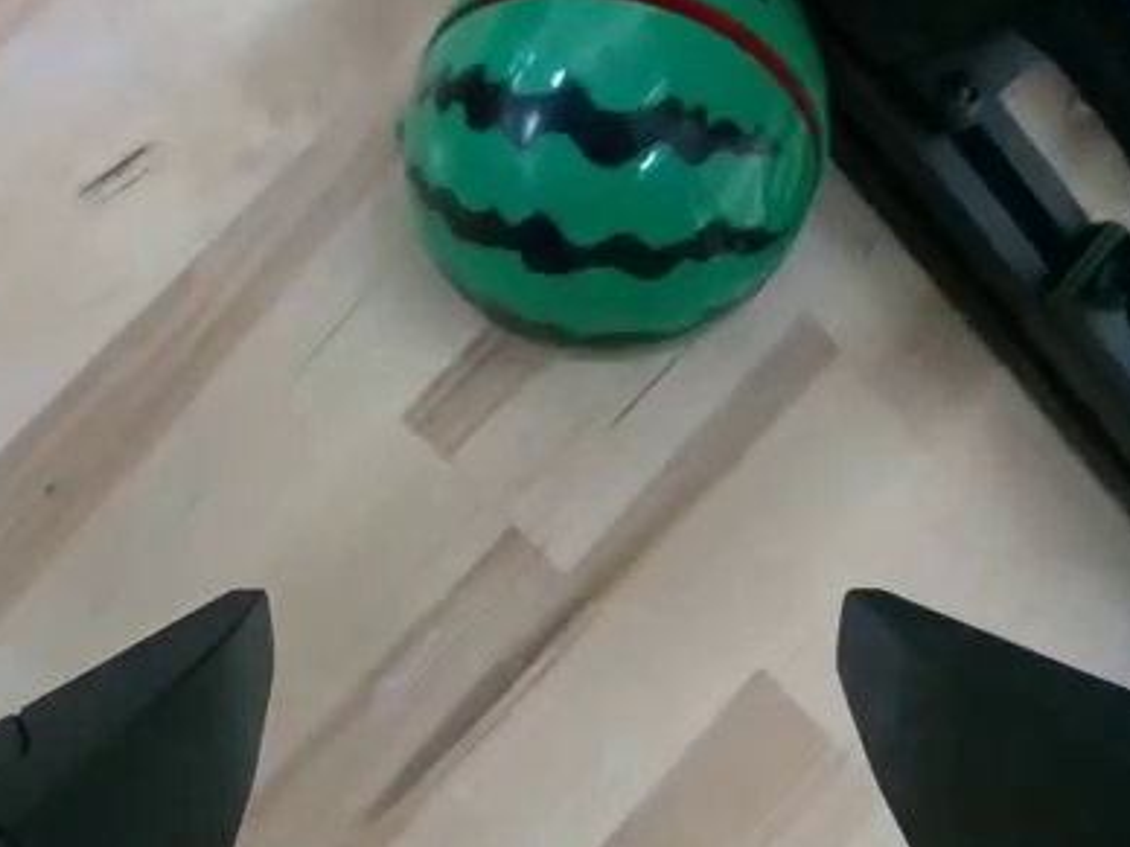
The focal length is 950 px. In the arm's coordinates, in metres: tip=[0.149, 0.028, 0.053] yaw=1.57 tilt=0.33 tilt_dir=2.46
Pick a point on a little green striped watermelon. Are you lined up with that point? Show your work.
Little green striped watermelon: pixel (618, 146)
Spot straight below the gripper: (471, 531)
Offset right in the picture: about 0.008 m
Offset up in the picture: about 0.057 m
Picture right, in the arm's axes = (cos(yaw), sin(yaw)) = (cos(1.57), sin(1.57)) = (0.001, 1.000)
Picture up, in the arm's axes = (-sin(yaw), cos(yaw)) = (-1.000, 0.001)
Move = offset right * picture right + offset up * picture up = 0.008 * (0.001, 1.000) + 0.057 * (-1.000, 0.001) = (-0.057, 0.008) m
Target = tip + move = (0.149, 0.028) + (-0.057, 0.008) = (0.092, 0.036) m
Length of the move = sqrt((-0.057)^2 + 0.008^2) = 0.058 m
Lined up (within 0.02 m)? 0.058 >= 0.02, so no
